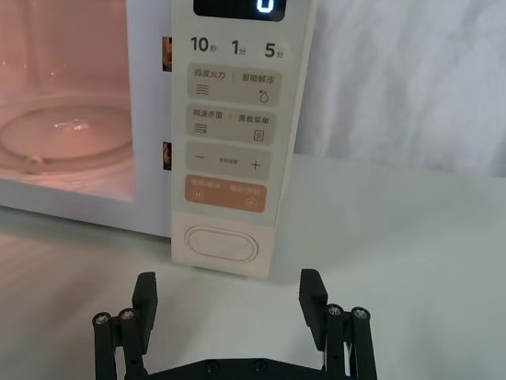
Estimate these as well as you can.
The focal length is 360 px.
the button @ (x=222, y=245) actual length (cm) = 6
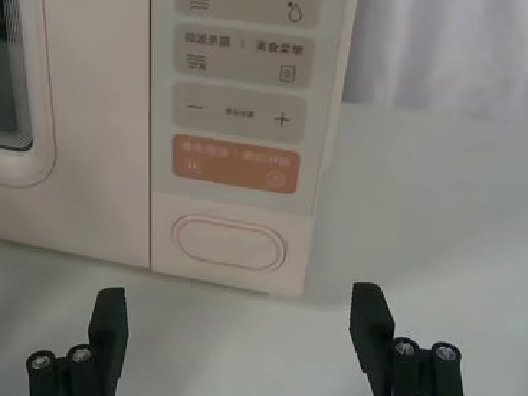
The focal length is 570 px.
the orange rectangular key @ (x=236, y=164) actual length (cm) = 6
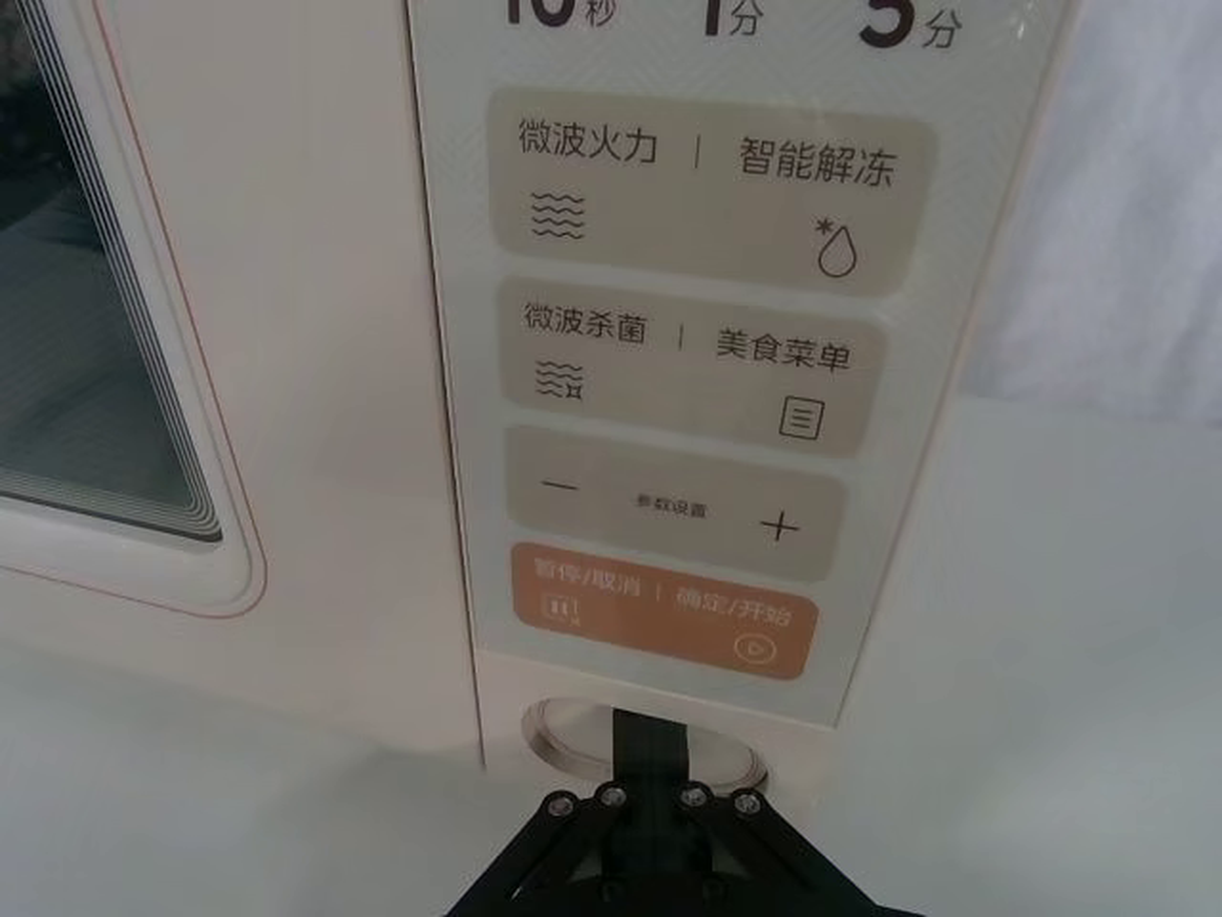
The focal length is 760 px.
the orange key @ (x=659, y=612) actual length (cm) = 6
